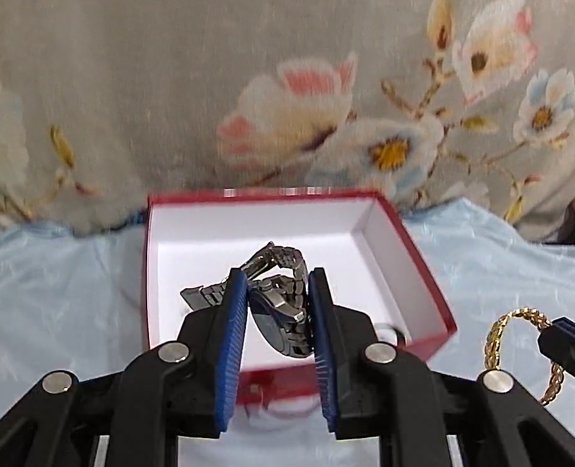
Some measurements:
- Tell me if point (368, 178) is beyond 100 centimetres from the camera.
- No
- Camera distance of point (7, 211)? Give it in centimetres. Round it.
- 52 centimetres
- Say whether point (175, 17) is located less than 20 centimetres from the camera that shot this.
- No
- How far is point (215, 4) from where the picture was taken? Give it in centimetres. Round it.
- 36 centimetres
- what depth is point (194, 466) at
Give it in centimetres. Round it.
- 32 centimetres
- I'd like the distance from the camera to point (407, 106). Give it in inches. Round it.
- 20 inches
